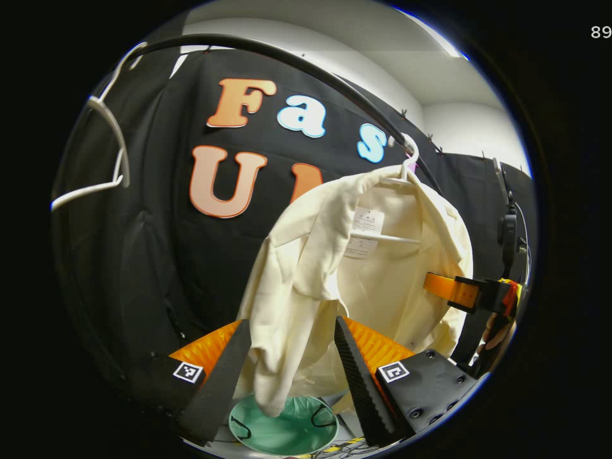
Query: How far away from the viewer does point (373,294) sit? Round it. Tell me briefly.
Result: From the viewpoint of this photo, point (373,294) is 0.31 m away.
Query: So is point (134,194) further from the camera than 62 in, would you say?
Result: no
